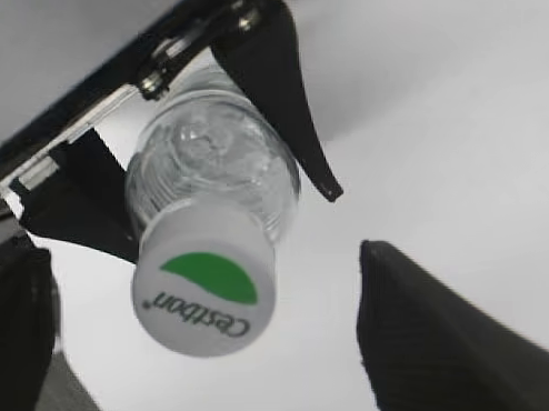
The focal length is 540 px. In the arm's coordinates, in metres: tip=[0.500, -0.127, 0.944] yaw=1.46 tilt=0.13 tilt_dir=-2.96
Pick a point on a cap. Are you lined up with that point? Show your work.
Cap: at (203, 292)
Going straight down, the gripper lands at: (206, 288)
Gap right in the picture ≈ 0.000 m
Gap up in the picture ≈ 0.006 m
Picture right, in the arm's axes = (cos(yaw), sin(yaw)) = (cos(1.46), sin(1.46)) = (0.111, 0.994)
Picture up, in the arm's axes = (-sin(yaw), cos(yaw)) = (-0.994, 0.111)
Move = gap right × picture right + gap up × picture up = 0.000 × (0.111, 0.994) + 0.006 × (-0.994, 0.111) = (-0.006, 0.001) m
Target = tip + move = (0.500, -0.127) + (-0.006, 0.001) = (0.494, -0.126) m
Length of the move = √((-0.006)² + 0.001²) = 0.006 m
Lined up (within 0.02 m)? 0.006 < 0.02, so yes
